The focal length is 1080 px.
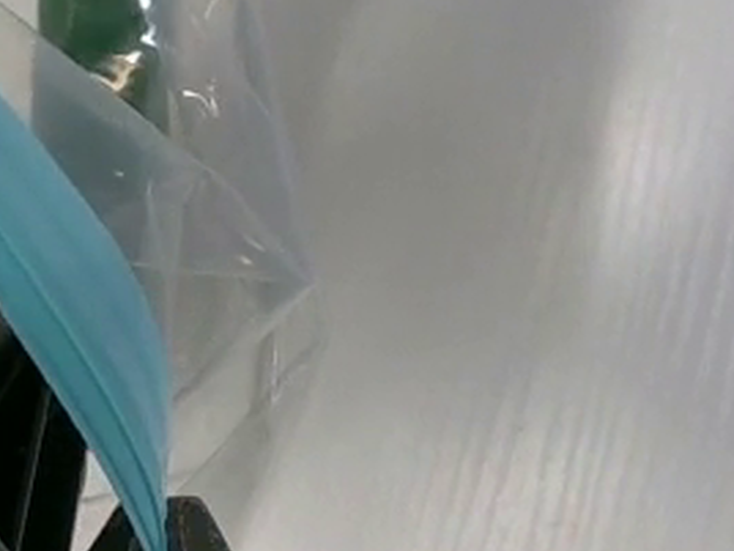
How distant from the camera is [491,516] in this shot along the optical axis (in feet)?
0.786

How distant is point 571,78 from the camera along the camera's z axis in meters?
0.222

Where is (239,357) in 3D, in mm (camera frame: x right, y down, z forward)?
(-31, 20, 257)

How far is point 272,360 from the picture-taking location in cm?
25.4

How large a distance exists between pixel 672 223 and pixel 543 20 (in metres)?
0.047

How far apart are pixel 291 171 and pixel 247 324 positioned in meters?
0.038

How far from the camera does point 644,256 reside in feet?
0.728

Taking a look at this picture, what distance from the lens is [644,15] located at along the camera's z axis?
216 mm

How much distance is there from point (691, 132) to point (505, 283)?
4.5 cm

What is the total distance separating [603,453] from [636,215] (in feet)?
0.161

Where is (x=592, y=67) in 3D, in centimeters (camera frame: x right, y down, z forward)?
(4.2, -4.0, 22.1)

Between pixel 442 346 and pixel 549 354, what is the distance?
23 mm

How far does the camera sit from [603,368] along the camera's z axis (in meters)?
0.227

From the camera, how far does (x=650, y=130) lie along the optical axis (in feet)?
0.717

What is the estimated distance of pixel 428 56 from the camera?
23.1 cm

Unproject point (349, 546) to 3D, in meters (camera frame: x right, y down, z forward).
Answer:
(-0.004, 0.064, 0.253)

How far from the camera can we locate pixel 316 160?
9.55 inches

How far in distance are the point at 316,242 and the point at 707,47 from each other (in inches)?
3.42
